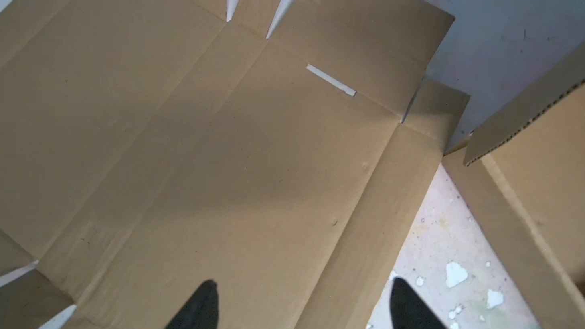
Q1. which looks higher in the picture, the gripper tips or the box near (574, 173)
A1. The box near (574, 173) is higher in the picture.

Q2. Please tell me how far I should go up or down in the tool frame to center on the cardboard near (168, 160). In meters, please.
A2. It's 0.05 m down in the gripper's frame.

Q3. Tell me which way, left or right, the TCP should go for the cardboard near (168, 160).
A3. Left, judging by the image.

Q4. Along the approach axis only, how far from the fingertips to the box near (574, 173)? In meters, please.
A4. Roughly 0.15 m ahead of the tips.

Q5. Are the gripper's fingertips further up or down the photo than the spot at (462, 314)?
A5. In the photo, the gripper's fingertips appear further up.

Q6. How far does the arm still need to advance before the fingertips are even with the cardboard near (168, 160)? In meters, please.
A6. 0.16 m forward.

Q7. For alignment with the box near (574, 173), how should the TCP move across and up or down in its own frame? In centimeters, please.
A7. Shift 27 cm to the right and 6 cm down.

